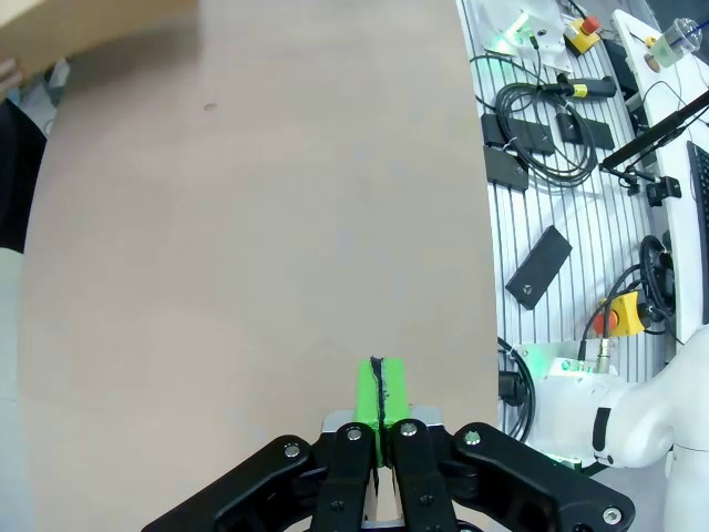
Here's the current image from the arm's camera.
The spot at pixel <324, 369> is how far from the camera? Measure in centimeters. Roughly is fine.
43 cm

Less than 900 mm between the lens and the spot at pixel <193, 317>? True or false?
true

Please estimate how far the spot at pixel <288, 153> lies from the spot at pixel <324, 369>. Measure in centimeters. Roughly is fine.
26 cm

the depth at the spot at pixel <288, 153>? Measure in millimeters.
461 mm

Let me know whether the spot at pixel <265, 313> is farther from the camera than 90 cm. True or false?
false

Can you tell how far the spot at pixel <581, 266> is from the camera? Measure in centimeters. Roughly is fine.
66 cm

